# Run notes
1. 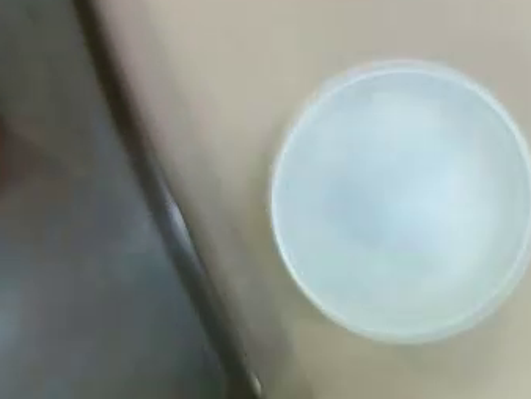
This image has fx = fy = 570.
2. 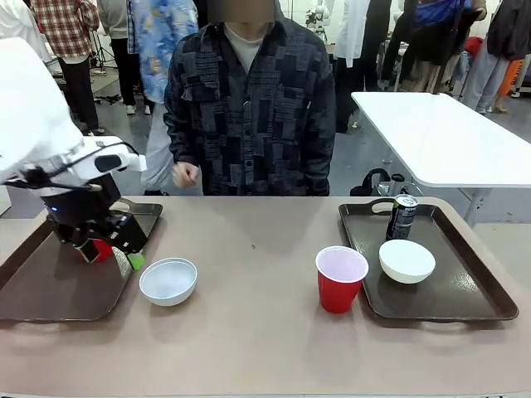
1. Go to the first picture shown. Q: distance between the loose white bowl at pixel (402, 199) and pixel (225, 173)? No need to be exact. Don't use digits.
eighty-four millimetres
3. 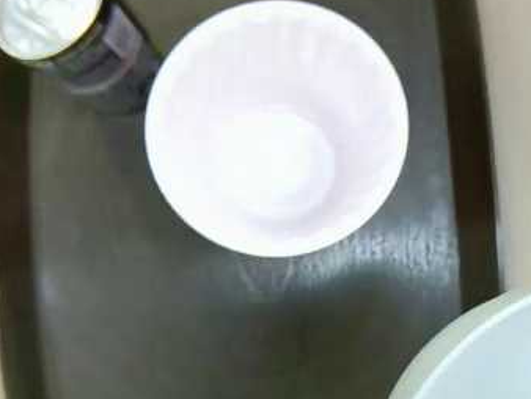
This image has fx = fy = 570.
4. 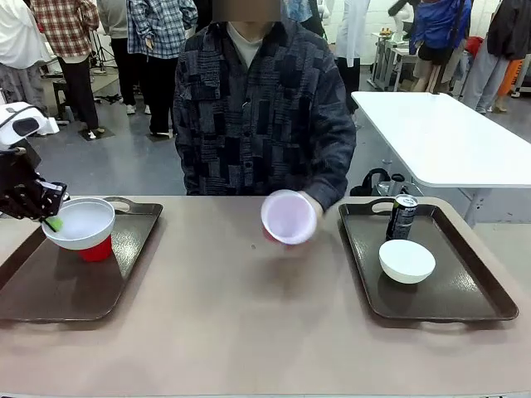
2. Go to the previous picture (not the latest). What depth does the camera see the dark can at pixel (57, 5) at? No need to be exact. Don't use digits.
two hundred eight millimetres
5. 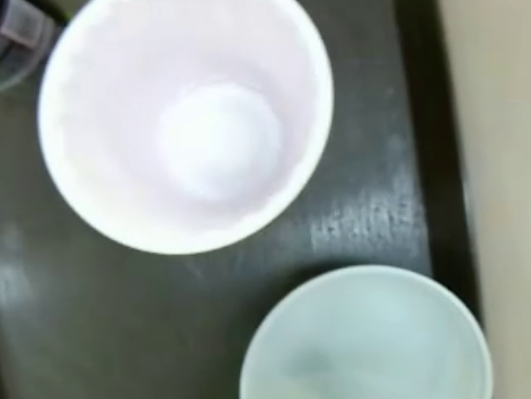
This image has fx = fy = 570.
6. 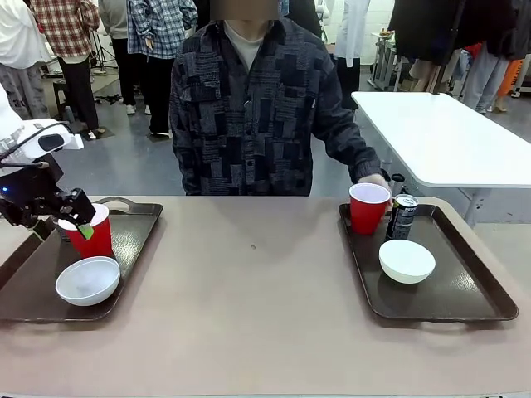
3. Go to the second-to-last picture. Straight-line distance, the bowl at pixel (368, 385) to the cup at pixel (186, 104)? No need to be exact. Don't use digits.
one hundred seventy-six millimetres
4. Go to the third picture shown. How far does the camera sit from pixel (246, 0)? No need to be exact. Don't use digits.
three hundred twenty-eight millimetres
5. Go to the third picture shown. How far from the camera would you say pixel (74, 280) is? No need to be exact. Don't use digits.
three hundred eighteen millimetres
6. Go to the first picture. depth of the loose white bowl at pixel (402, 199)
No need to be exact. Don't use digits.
two hundred fifty-two millimetres
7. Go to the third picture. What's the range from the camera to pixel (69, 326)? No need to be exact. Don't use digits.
three hundred seventeen millimetres
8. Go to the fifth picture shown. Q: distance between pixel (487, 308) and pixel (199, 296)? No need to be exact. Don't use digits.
one hundred fifty-eight millimetres
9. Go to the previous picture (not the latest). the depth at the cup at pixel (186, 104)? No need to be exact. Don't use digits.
two hundred ninety millimetres
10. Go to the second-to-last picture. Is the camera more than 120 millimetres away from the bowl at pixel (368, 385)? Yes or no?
yes
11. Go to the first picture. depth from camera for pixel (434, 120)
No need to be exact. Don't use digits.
two hundred forty-nine millimetres
